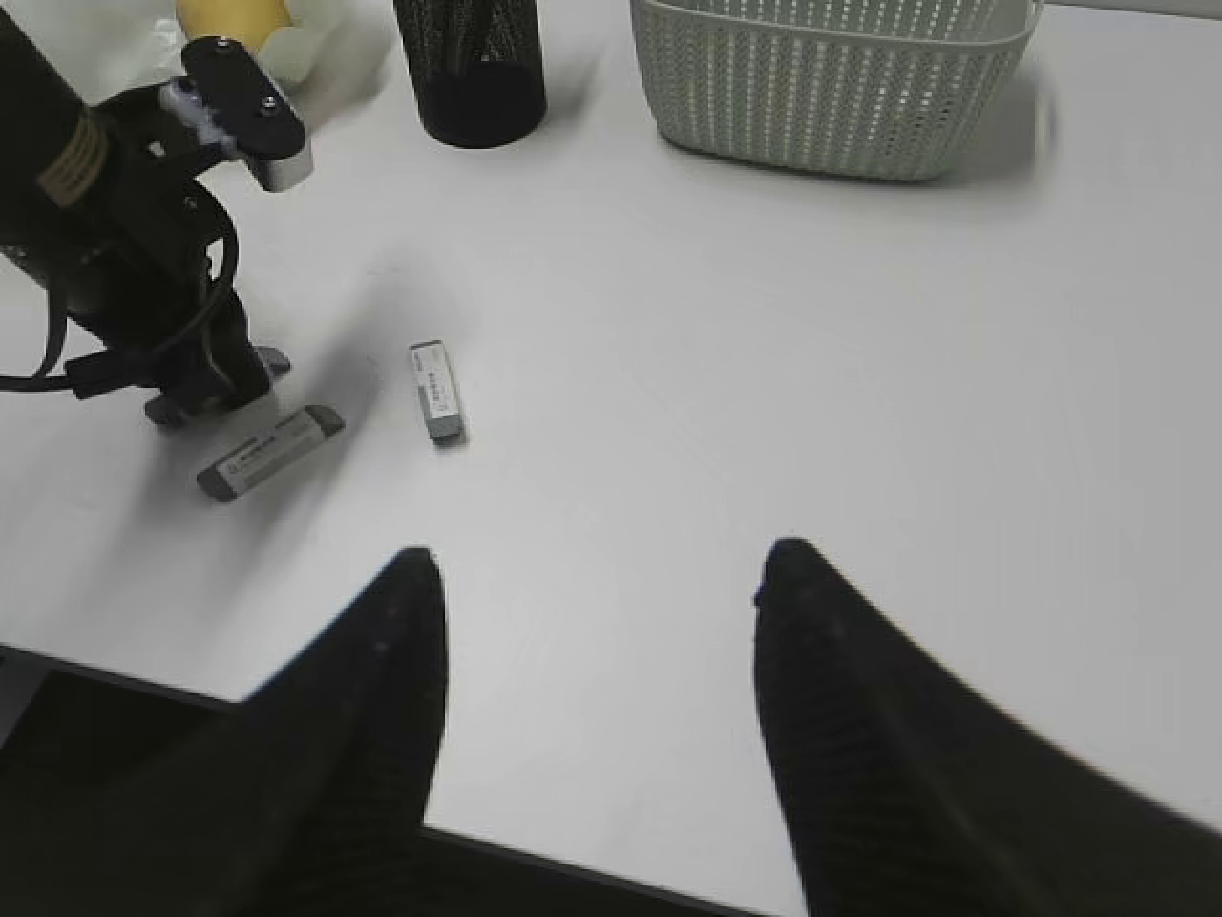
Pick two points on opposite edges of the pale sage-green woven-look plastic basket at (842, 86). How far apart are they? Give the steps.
Actual span ≈ 16.9 cm
Edges: (646, 90), (997, 90)
Span in pixels = 997 - 646 = 351 px
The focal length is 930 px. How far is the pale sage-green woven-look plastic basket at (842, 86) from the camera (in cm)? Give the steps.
Depth = focal length * actual span / span in pixels = 930 * 16.9 / 351 = 44.8 cm
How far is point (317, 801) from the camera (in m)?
0.070
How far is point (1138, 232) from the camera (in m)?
0.457
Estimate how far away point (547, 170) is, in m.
0.503
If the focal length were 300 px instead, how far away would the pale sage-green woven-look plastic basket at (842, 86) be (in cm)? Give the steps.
Depth = focal length * actual span / span in pixels = 300 * 16.9 / 351 = 14.4 cm
